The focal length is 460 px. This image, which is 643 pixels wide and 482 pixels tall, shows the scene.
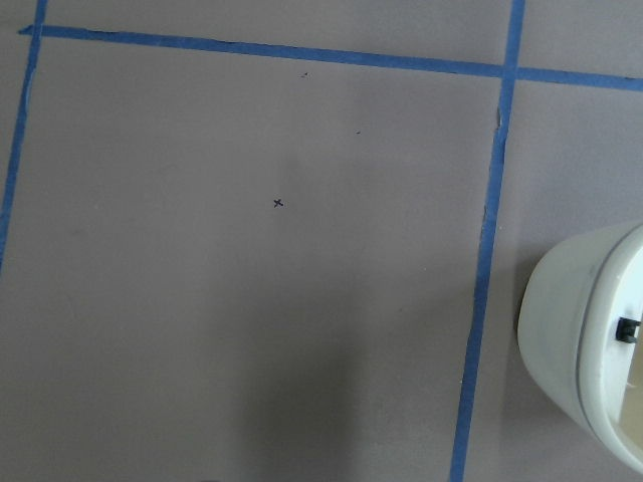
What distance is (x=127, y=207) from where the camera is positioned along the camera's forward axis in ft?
1.284

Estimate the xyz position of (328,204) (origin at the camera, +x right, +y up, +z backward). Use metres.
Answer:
(0.004, 0.028, -0.373)

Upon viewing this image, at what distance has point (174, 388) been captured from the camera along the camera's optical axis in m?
0.381

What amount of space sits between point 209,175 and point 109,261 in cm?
11.2

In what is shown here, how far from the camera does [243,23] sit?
388 millimetres

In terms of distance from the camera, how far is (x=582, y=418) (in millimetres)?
233

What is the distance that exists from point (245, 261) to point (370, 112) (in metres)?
0.157

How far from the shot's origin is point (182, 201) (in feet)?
1.267

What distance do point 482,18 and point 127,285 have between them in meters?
0.361

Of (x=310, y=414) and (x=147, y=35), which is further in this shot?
(x=147, y=35)

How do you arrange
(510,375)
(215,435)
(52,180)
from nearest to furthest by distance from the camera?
(510,375) → (215,435) → (52,180)

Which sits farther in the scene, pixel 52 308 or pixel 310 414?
pixel 52 308

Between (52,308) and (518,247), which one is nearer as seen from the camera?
(518,247)

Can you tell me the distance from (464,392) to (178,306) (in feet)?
0.779

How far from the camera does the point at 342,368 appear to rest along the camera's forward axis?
1.202 feet

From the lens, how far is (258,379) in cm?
37.3

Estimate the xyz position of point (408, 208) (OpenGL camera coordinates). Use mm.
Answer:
(67, 24, -366)

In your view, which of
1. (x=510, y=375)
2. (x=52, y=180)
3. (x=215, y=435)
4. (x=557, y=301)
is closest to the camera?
(x=557, y=301)

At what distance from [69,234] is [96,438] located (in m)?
0.173

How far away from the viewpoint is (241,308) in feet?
1.238

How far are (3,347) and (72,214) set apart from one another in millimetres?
130

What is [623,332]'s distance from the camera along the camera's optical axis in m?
0.222

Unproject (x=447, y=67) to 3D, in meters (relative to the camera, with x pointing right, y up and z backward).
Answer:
(0.099, 0.136, -0.367)
